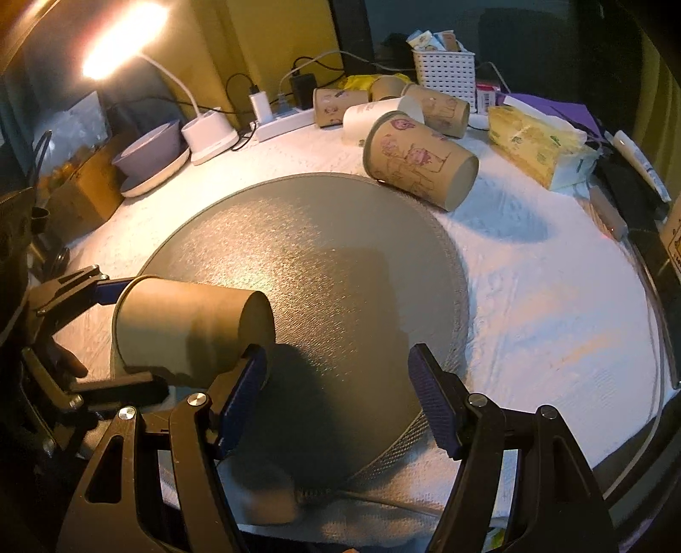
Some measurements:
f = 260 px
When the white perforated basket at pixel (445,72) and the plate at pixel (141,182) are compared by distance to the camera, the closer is the white perforated basket.
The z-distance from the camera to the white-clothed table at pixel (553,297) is 132mm.
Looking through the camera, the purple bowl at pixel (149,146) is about 330mm away.
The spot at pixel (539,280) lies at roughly 142mm from the camera.
